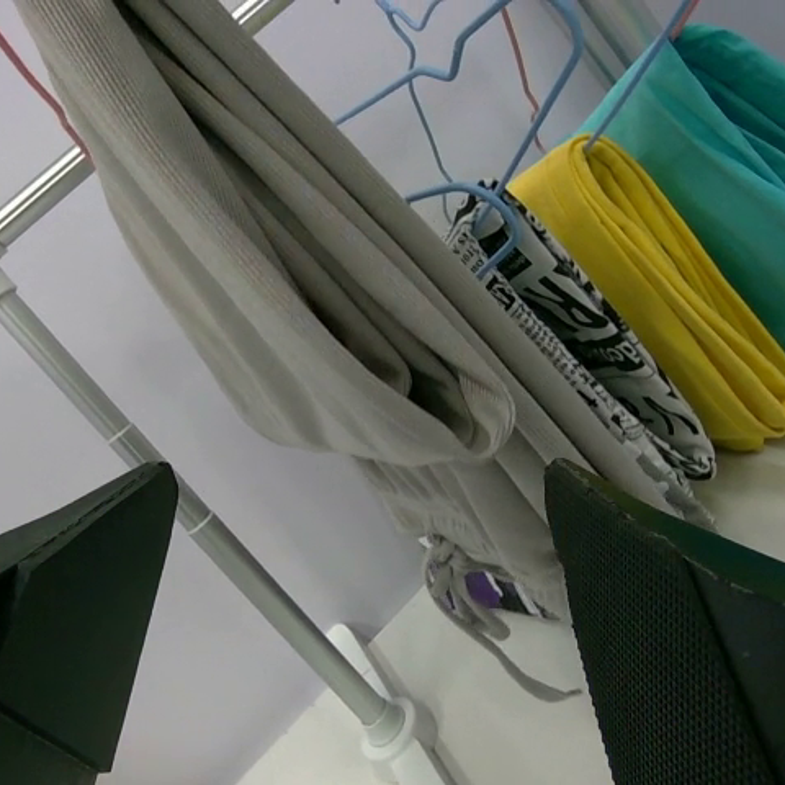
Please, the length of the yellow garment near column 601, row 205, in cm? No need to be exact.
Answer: Roughly 24cm
